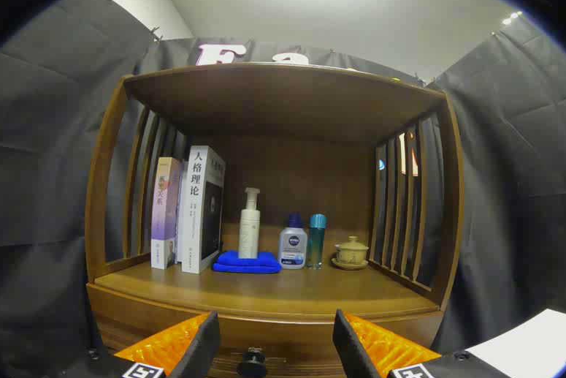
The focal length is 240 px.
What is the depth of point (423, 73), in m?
1.270
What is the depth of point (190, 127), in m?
0.550
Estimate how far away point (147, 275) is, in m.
0.364
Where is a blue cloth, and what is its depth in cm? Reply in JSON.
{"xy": [234, 265], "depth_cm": 46.5}
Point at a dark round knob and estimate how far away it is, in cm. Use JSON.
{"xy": [250, 369], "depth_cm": 22.5}
